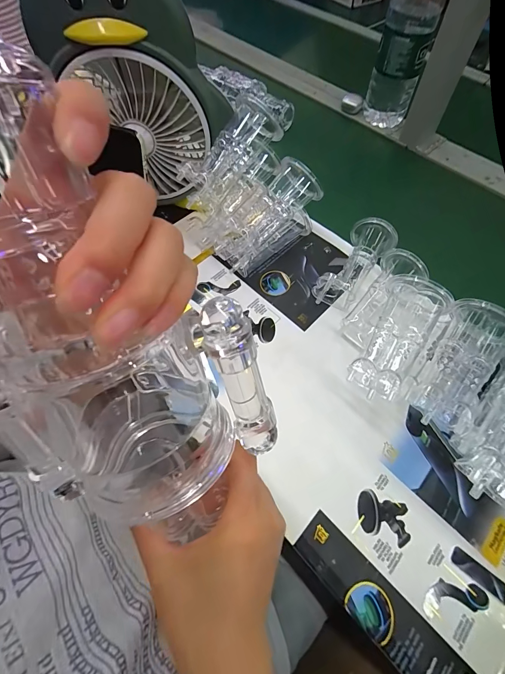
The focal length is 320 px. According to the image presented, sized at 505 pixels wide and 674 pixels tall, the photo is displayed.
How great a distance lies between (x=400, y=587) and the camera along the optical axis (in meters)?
0.305

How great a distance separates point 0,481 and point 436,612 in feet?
1.194

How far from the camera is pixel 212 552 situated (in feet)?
0.636

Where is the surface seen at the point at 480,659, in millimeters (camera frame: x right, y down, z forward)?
(195, 267, 281)

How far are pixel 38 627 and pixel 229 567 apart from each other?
0.363ft

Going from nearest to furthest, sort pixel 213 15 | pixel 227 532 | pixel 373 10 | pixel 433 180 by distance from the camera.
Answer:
1. pixel 227 532
2. pixel 433 180
3. pixel 373 10
4. pixel 213 15

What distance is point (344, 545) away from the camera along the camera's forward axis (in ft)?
1.054

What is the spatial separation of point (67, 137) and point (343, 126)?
0.751 meters

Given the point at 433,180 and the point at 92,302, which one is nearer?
the point at 92,302

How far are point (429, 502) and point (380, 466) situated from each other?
5.6cm

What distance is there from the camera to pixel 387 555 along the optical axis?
12.37 inches

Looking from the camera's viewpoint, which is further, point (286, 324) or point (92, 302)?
point (286, 324)

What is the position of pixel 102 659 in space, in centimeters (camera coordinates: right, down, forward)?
(-8.2, 18.0, 21.1)

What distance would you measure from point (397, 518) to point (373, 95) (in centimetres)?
73.6

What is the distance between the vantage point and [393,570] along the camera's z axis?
31.0 centimetres

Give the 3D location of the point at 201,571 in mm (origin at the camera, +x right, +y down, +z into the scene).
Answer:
(-25, 128, 195)

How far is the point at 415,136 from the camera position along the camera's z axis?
55.6 centimetres

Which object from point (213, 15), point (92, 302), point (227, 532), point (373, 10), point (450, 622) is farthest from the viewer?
point (213, 15)

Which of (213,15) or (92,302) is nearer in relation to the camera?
(92,302)

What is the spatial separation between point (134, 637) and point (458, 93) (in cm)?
106.2

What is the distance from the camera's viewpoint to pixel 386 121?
1.984ft

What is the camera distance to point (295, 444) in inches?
13.74

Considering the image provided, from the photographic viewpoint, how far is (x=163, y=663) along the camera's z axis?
236 millimetres
